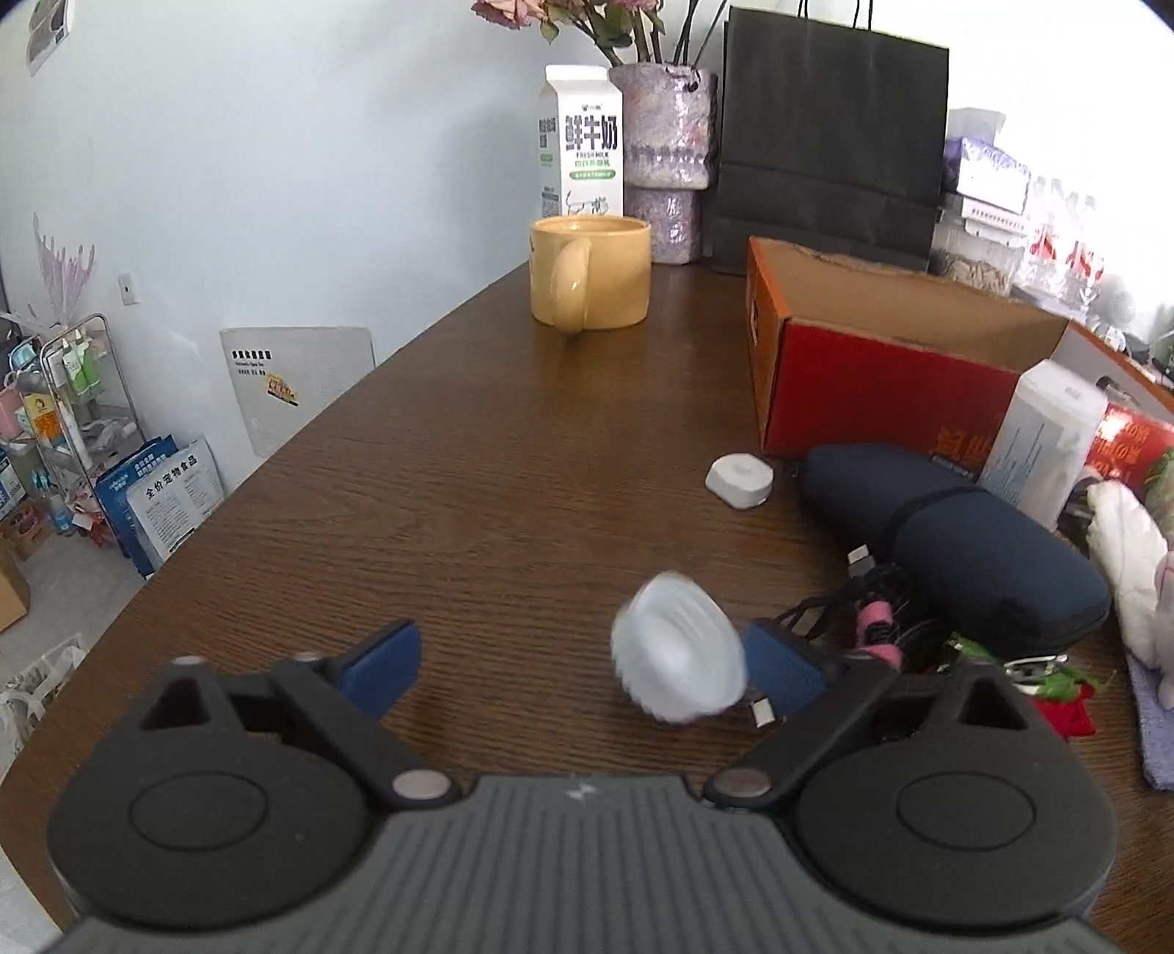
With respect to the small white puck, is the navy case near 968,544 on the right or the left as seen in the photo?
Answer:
right
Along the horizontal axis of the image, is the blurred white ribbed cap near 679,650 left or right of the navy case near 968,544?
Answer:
left
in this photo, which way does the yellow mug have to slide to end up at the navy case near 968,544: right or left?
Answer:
right
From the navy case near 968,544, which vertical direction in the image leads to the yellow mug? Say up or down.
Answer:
up
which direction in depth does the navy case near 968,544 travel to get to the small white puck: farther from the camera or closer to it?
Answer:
farther
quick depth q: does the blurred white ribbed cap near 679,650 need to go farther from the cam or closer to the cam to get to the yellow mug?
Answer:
farther
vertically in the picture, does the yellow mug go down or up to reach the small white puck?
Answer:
down
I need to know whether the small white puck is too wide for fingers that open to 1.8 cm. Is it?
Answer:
yes
